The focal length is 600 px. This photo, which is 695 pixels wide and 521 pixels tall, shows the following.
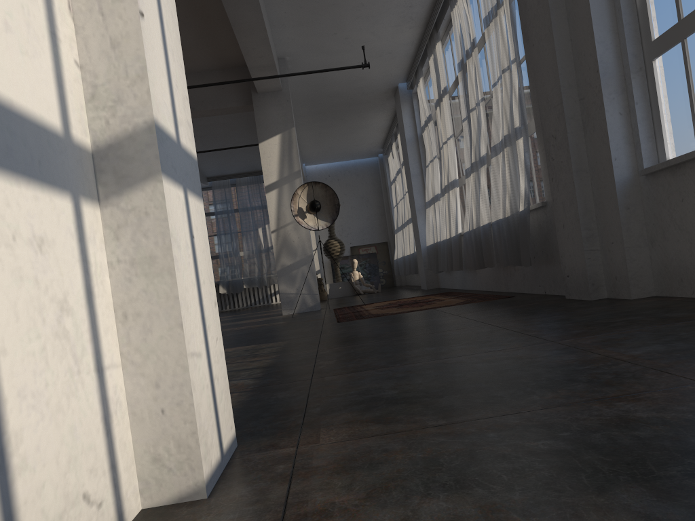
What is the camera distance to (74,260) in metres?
1.09

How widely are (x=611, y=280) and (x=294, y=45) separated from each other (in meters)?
6.39

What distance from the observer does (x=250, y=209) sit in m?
17.9

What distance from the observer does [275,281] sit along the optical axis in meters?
17.2

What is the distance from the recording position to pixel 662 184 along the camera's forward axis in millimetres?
3877

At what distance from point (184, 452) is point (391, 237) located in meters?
16.9

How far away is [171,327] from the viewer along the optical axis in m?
1.26

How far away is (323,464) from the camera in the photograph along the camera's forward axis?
138 cm

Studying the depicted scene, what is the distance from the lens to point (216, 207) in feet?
58.4

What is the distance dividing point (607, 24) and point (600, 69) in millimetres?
315

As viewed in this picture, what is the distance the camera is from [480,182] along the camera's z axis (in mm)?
7033

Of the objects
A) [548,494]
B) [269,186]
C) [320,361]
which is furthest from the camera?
[269,186]

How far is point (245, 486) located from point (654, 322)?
2.28m

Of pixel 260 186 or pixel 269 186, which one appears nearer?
pixel 269 186

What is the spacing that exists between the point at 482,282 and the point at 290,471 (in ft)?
23.1

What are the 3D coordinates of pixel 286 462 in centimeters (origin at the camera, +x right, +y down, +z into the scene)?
(-21, 45, 143)

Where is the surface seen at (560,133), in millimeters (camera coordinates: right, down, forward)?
(1439, -1080, 4623)

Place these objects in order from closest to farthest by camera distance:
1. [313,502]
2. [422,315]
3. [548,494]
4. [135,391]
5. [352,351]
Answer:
[548,494] < [313,502] < [135,391] < [352,351] < [422,315]

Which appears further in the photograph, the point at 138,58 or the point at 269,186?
the point at 269,186

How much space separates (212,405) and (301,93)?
34.4ft

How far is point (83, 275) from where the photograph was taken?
1.12 m

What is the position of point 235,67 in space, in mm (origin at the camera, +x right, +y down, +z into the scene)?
(-2175, -3248, 9466)
